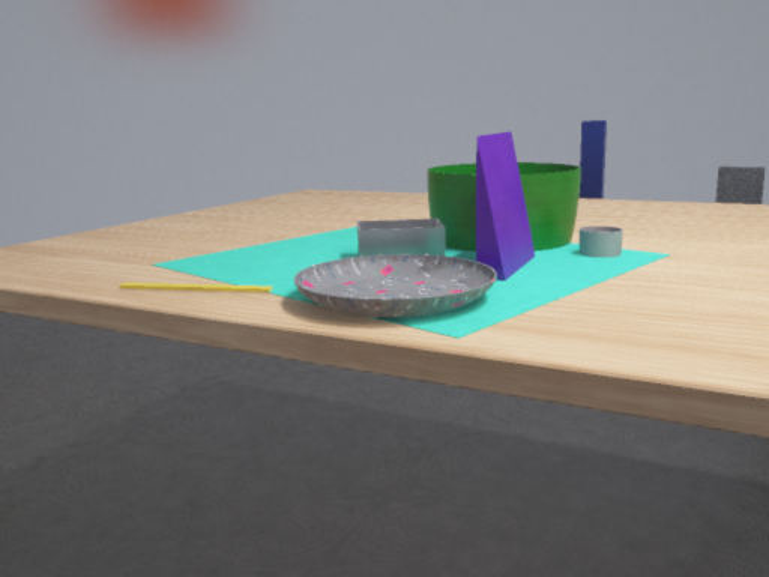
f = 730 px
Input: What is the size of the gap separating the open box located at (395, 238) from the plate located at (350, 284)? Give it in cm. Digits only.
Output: 5.5
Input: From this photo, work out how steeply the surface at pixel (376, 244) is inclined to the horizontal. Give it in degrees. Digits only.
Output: 90
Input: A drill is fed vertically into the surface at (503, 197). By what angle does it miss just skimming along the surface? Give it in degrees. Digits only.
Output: 12
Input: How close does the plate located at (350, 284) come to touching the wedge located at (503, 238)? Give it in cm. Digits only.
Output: 1.4
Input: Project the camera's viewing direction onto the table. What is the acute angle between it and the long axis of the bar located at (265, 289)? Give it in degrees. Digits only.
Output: 78
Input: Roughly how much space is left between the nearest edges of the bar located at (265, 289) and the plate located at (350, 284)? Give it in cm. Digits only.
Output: 3.9
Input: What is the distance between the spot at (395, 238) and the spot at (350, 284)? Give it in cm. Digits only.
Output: 12.3
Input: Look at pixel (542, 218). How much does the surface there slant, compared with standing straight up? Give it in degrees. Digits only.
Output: 6
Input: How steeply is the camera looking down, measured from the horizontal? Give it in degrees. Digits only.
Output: 14
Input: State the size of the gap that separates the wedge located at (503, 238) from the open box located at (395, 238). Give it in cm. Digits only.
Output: 5.9
